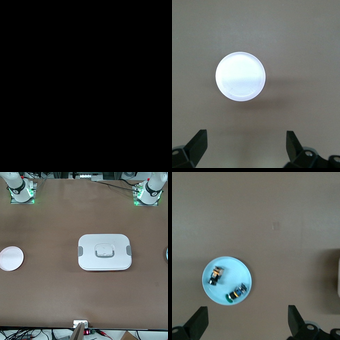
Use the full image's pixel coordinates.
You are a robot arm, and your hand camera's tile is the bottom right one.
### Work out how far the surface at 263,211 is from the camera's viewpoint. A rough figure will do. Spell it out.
four hundred ninety-one millimetres

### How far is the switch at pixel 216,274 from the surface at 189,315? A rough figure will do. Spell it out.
two hundred nineteen millimetres

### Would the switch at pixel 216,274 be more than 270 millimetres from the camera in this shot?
yep

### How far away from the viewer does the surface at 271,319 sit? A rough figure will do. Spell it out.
five hundred thirty-two millimetres

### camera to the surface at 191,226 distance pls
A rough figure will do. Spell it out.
five hundred nine millimetres

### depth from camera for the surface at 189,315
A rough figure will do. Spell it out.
five hundred forty-six millimetres

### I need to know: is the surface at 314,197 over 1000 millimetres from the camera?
nope

